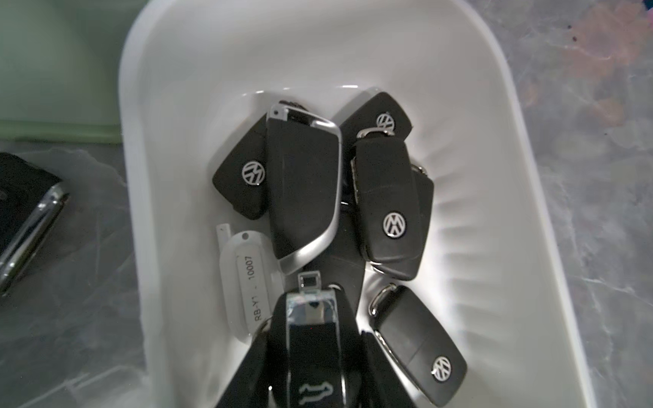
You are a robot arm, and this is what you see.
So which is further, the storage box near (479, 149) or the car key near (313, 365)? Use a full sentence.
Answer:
Given the storage box near (479, 149) and the car key near (313, 365), the farther one from the lens is the storage box.
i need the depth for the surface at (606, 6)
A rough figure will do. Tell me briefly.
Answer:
The camera depth at the surface at (606, 6) is 28 cm.
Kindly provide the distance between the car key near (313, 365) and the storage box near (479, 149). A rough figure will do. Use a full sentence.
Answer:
Going straight from the car key near (313, 365) to the storage box near (479, 149) covers 13 cm.
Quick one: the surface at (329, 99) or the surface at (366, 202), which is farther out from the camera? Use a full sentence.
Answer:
When the surface at (366, 202) and the surface at (329, 99) are compared by camera distance, the farther is the surface at (329, 99).
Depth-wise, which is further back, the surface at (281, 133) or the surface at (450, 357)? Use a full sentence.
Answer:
Looking at the surface at (281, 133) and the surface at (450, 357), the one further back is the surface at (450, 357).
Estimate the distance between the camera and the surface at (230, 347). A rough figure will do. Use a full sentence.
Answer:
The camera sees the surface at (230, 347) at a depth of 13 cm.
